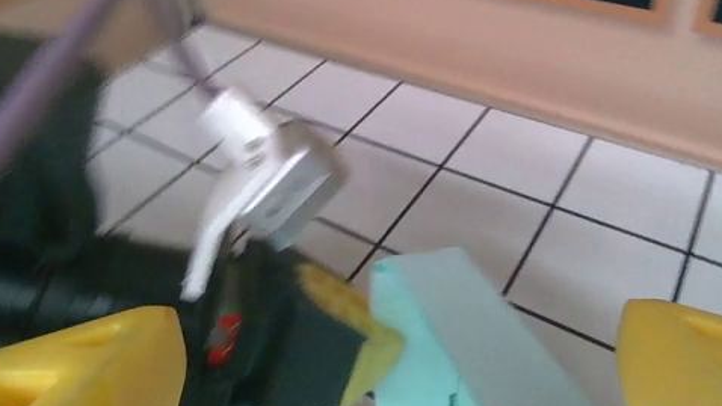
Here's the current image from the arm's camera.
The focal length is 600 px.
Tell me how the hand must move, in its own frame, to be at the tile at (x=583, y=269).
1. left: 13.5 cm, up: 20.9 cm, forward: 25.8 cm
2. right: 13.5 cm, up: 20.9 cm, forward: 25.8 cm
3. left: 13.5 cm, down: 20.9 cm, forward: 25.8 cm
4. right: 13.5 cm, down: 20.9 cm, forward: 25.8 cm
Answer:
4. right: 13.5 cm, down: 20.9 cm, forward: 25.8 cm
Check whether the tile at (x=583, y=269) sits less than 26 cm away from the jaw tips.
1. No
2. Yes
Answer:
1. No
